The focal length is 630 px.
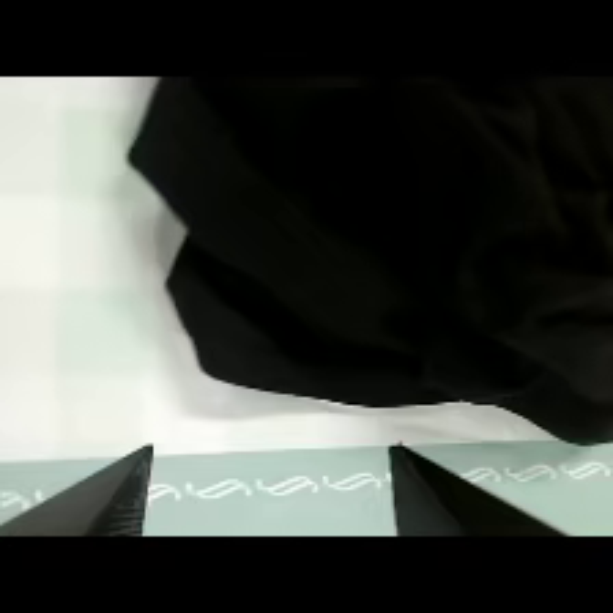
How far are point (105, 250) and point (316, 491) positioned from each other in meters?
0.163

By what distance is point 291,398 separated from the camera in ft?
1.054

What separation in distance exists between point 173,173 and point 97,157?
0.119ft

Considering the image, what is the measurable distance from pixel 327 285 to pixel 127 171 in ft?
0.348

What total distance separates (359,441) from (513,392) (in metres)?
0.081

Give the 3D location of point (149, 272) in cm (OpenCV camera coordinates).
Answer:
(-5.5, -3.2, 29.7)

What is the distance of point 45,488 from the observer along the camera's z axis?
0.300 meters

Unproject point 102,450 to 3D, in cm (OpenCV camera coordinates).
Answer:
(-7.9, 5.3, 30.3)

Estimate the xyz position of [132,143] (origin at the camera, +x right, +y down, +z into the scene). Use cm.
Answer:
(-6.1, -9.0, 28.6)

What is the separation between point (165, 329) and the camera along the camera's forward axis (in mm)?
302

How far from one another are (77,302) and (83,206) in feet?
0.144

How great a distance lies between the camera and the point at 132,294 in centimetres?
29.6

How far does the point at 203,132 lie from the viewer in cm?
27.4

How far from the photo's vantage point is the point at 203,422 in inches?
12.31

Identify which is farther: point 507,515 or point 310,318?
point 310,318

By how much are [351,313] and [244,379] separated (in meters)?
0.060

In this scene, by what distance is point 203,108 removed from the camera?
272mm

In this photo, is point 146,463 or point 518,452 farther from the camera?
point 518,452

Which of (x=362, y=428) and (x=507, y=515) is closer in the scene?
(x=507, y=515)

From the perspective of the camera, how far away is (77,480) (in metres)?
0.302

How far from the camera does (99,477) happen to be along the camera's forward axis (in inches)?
6.49
